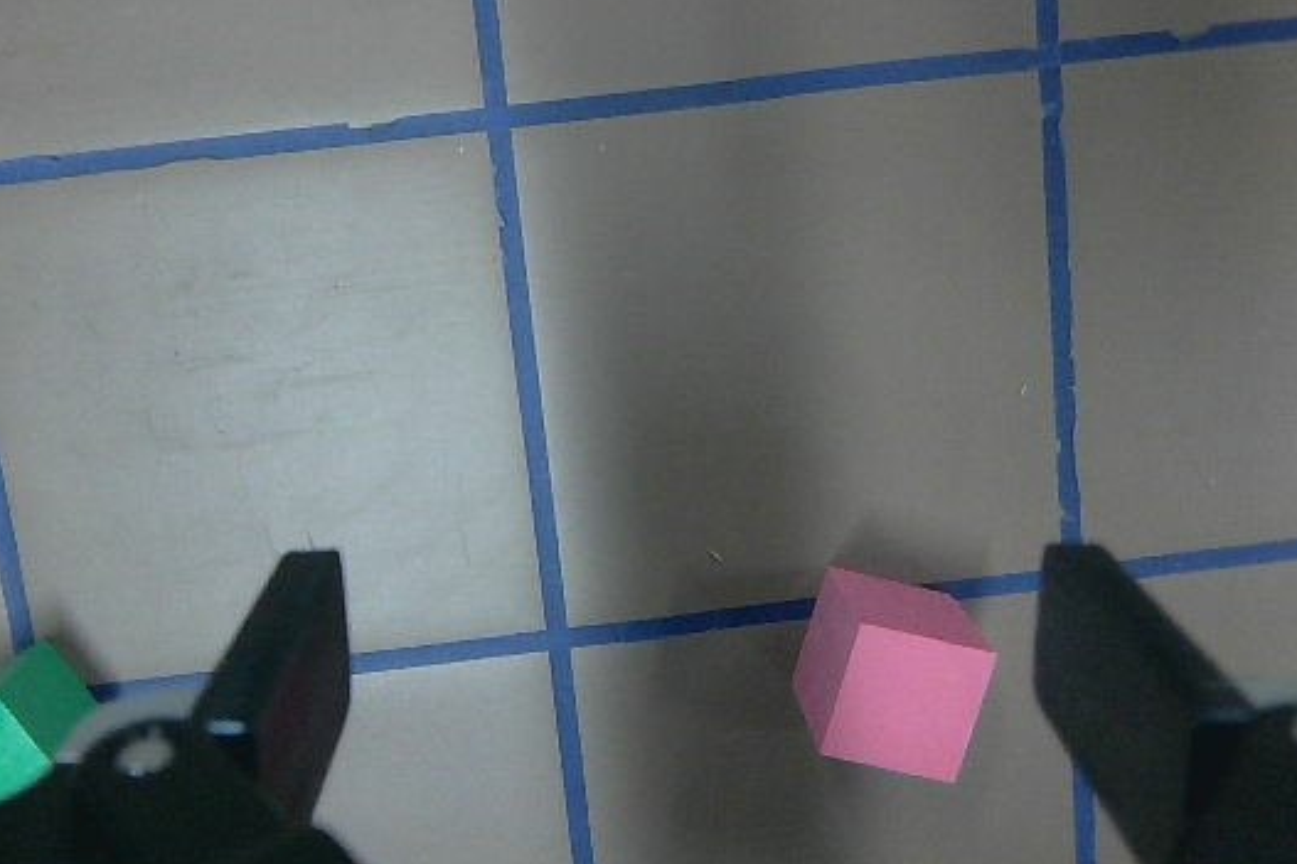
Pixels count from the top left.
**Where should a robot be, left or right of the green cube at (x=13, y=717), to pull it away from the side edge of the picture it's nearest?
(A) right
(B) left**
A

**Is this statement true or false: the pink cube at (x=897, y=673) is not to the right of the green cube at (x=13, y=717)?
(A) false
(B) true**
A

